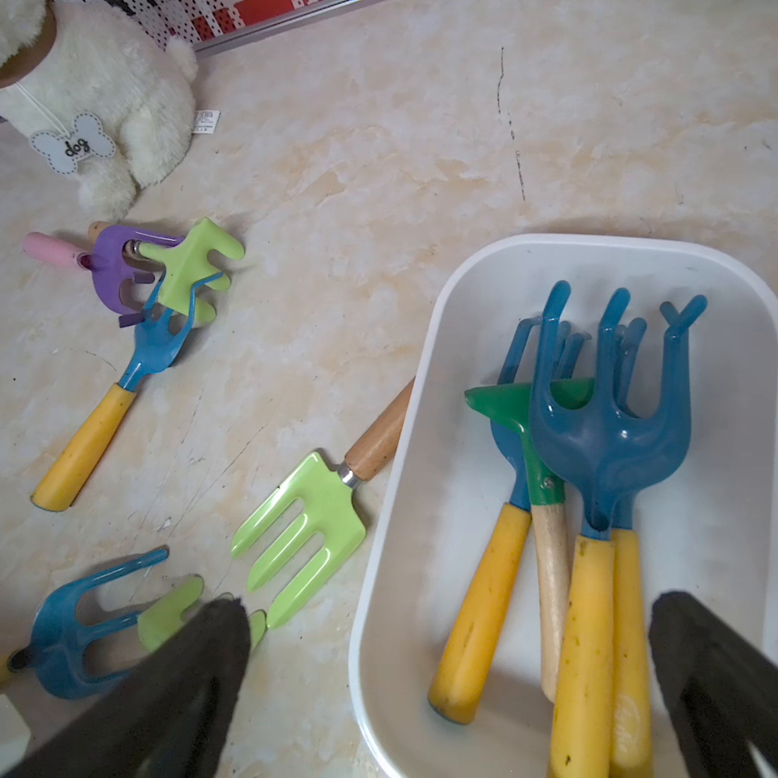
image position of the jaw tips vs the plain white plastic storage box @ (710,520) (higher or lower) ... lower
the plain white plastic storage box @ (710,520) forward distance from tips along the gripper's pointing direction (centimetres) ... 11.0
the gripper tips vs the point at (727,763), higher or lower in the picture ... higher
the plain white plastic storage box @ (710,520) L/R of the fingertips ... right
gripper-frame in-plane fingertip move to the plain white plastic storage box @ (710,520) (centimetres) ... 13.5 to the right and 7.1 down
